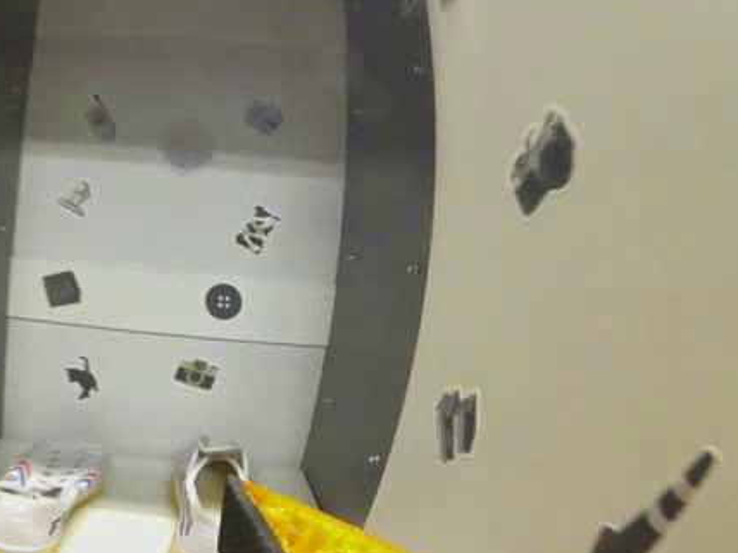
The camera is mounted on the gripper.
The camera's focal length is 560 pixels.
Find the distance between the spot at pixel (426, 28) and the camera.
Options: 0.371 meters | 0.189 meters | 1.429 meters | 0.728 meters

0.371 meters

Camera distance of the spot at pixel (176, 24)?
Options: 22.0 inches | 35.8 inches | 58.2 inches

22.0 inches

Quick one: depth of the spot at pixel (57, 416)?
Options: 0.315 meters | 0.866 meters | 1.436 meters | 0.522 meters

0.522 meters

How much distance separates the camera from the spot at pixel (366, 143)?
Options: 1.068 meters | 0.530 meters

0.530 meters

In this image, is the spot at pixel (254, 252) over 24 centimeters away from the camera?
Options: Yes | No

Yes

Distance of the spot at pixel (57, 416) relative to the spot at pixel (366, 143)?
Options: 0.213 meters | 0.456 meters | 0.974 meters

0.456 meters

